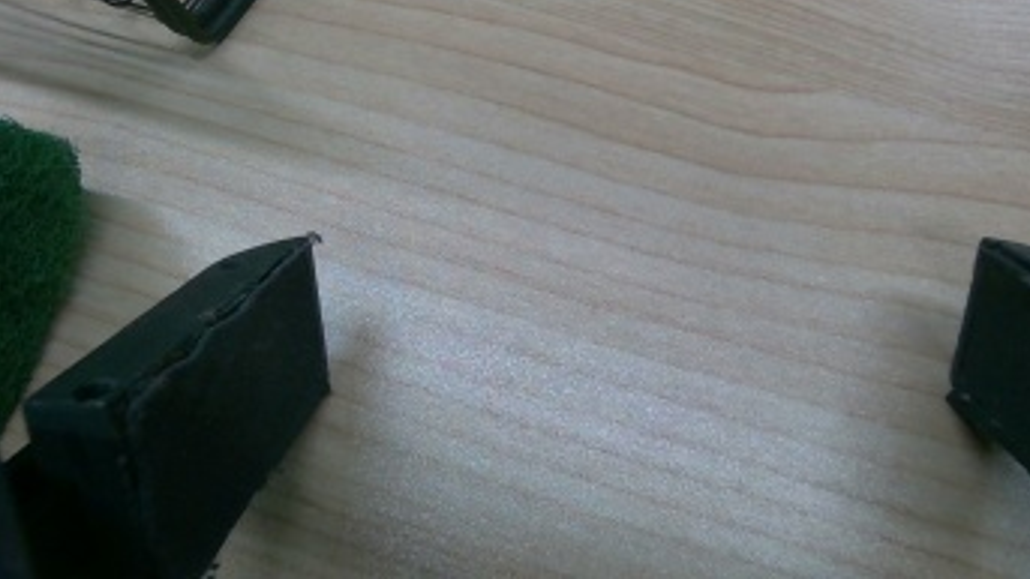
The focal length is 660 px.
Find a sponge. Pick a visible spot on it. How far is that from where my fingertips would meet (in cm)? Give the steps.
Where the fingertips would meet: at (633, 256), depth ≈ 11.2 cm
Sponge: at (13, 193), depth ≈ 9.0 cm
Forward = object depth - fingertip depth = 9.0 - 11.2 = -2.2 cm
Right of the fingertips ≈ -8.8 cm
Down from the fingertips ≈ -1.0 cm
Total distance = √(forward² + right² + down²) = √((-2.2)² + (-8.8)² + (-1.0)²) = 9.1 cm
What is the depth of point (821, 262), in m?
0.104
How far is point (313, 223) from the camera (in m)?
0.108
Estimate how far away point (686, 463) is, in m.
0.090
